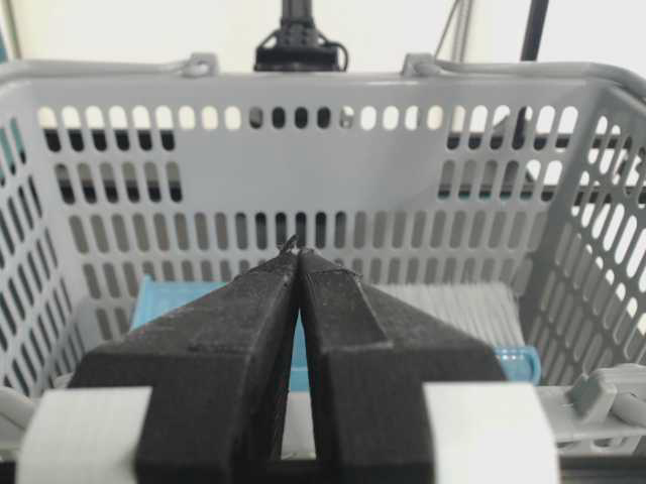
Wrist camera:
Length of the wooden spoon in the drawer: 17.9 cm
### Work out how far the point at (126, 49) is from the camera's viewpoint. Answer in a sentence.
In camera coordinates, the point at (126, 49) has a depth of 887 mm.

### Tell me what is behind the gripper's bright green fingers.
The gripper's fingers are black with white patches, not green, and behind them is a plastic basket with things in it.

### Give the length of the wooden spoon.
17.9 cm

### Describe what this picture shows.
A black gripper with white patches on its fingers points into a grey plastic basket holding a light blue object and a pale ridged item, seen from a wrist-mounted or hand-held camera.

### I want the one farther from the camera, the point at (588, 93) or the point at (335, 19). Answer in a sentence.
Between the point at (588, 93) and the point at (335, 19), the more distant from the lens is the point at (335, 19).

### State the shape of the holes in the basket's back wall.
They are elongated slots with rounded ends.

